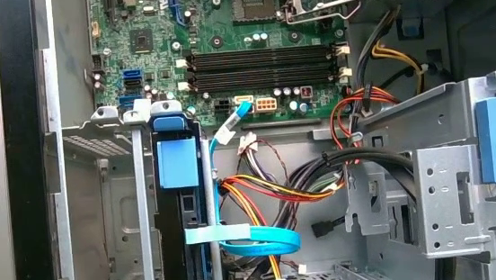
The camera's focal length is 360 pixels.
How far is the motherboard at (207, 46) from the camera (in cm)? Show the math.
Physical size ≈ 23.9 cm
Edges: (92, 46), (345, 46)
Size in the image = 345 − 92 = 253 px
Distance from the camera = focal length × physical size / size in the image = 360 × 23.9 / 253 = 34.0 cm
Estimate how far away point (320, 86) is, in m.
0.34
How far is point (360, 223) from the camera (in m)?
0.30
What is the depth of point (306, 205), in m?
0.35
